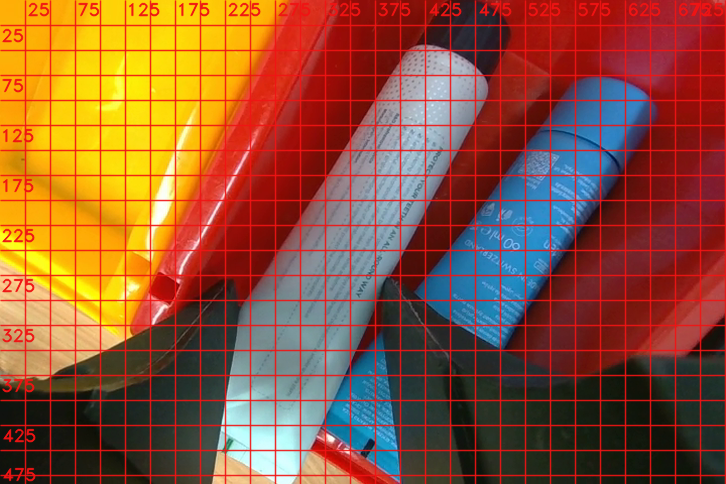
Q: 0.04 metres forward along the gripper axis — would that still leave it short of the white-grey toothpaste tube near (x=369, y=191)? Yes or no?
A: no
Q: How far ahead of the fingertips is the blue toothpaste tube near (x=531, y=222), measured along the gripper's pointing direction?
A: about 0.007 metres
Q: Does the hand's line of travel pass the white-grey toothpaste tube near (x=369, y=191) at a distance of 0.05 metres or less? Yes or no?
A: yes
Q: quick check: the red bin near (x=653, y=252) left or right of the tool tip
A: right
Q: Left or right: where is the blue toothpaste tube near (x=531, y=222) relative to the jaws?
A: right
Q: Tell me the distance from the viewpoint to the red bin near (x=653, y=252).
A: about 0.110 metres
